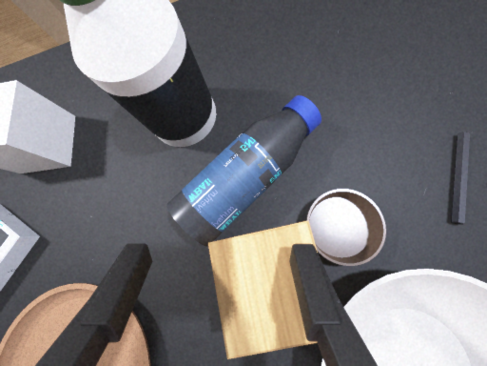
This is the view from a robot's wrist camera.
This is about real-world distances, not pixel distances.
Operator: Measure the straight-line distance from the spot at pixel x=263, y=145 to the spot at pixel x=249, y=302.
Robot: 9.7 cm
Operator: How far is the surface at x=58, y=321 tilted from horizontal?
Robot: 0°
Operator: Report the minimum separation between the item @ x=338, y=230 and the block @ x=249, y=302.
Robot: 0.4 cm
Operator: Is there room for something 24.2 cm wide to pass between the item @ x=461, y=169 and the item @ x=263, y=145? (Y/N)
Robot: N
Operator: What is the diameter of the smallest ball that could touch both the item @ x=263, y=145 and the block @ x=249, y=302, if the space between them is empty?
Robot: 0.4 cm
